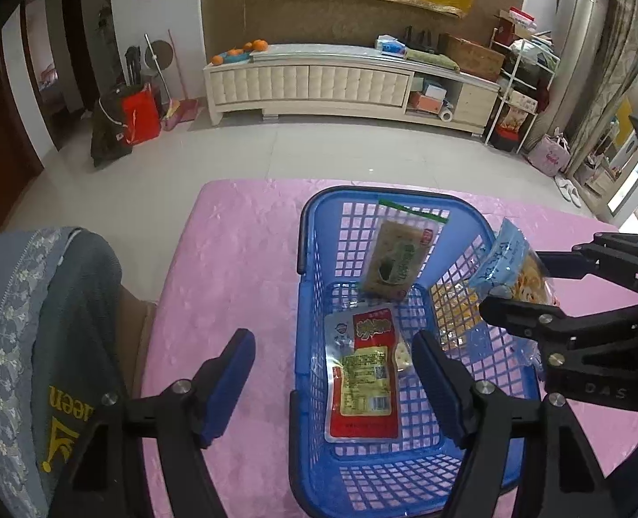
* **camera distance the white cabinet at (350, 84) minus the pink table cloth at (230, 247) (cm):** 87
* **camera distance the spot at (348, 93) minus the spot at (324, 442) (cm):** 106
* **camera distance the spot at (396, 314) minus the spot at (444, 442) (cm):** 9
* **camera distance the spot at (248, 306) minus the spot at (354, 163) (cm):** -87
